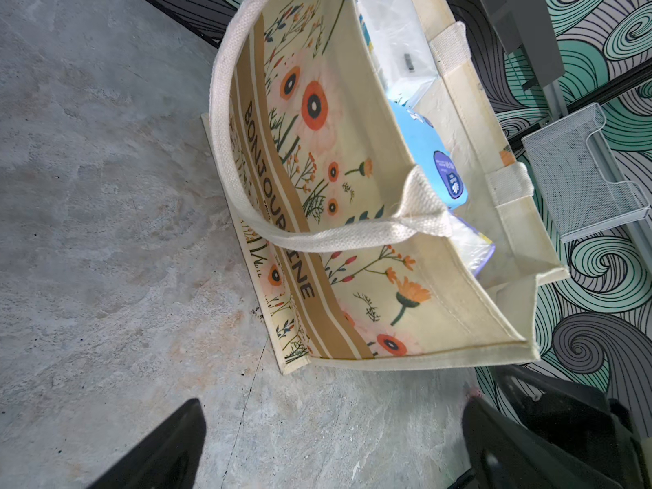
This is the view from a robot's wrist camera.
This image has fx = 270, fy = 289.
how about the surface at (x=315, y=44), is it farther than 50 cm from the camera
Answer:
no
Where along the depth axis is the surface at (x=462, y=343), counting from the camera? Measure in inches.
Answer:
Around 6.4 in.
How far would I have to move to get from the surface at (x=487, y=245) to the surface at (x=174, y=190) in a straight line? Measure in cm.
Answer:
Looks like 34.6 cm.
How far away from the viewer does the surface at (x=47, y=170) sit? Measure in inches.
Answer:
Estimated at 10.8 in.
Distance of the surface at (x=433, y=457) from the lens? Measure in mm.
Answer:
Roughly 490 mm from the viewpoint.
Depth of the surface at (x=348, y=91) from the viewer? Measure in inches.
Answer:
That's 6.4 in.
